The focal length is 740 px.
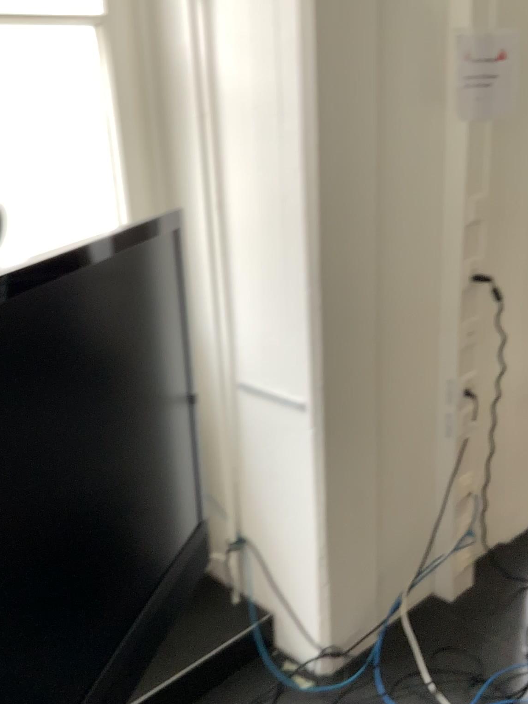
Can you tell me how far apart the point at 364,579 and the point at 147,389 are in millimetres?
1125

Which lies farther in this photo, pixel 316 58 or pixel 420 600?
pixel 420 600

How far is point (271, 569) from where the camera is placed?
221cm

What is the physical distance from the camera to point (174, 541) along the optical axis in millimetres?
1598

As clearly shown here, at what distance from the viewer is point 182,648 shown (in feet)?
6.83

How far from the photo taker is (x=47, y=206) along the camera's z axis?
7.11 ft

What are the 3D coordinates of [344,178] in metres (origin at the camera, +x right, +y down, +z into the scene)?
(0.19, -0.41, 1.80)

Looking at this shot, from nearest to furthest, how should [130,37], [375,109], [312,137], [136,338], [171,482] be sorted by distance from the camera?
[136,338] → [171,482] → [312,137] → [375,109] → [130,37]

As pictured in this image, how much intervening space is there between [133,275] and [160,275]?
0.13 m

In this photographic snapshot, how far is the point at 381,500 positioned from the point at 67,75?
1.54 m

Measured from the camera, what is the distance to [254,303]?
6.46ft

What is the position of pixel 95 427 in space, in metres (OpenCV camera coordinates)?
(-0.28, 0.13, 1.23)

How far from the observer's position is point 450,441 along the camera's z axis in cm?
231

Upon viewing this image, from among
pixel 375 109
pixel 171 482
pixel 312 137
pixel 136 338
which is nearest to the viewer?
pixel 136 338

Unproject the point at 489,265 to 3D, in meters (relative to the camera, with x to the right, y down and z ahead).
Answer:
(0.72, -0.28, 2.40)

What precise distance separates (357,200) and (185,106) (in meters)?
0.51

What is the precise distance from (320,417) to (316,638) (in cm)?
70

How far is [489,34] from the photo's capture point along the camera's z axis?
2040mm

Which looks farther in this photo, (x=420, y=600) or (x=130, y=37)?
(x=420, y=600)

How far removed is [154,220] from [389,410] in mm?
1017

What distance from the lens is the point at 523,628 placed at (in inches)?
91.7

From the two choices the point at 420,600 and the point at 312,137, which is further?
the point at 420,600

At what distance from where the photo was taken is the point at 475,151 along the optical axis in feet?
6.88
